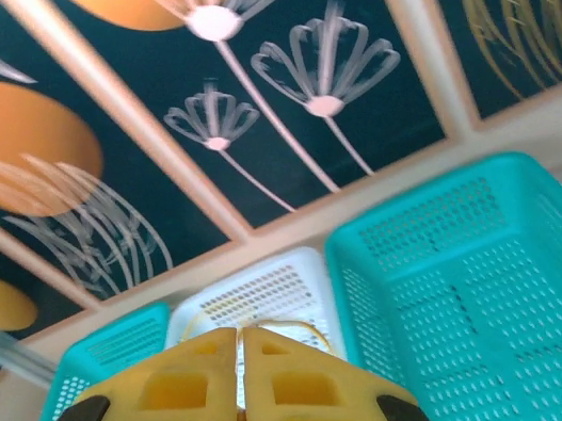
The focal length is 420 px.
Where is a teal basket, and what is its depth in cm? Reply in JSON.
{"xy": [137, 336], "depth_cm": 74.2}
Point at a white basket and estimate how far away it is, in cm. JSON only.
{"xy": [288, 287], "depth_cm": 62.8}
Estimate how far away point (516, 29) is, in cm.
46.8
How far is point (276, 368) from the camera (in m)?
0.071
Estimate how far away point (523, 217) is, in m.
0.516
